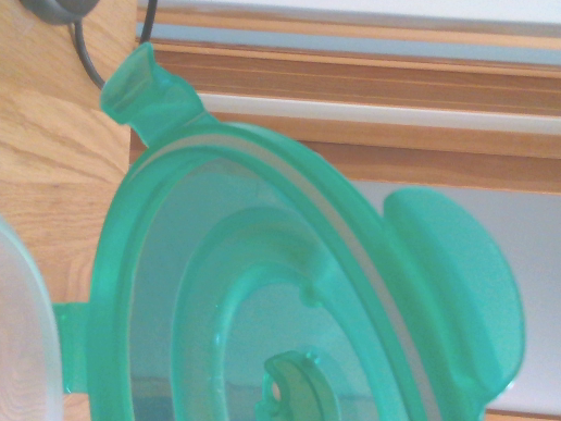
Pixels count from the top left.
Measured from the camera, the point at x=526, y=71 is 1.452 metres away.
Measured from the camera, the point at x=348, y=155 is 1.657 metres away.
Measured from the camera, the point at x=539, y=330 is 1.748 metres away.
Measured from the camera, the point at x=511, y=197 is 1.682 metres away.
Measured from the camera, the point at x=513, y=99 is 1.469 metres away.
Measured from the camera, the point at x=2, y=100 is 0.346 metres away.
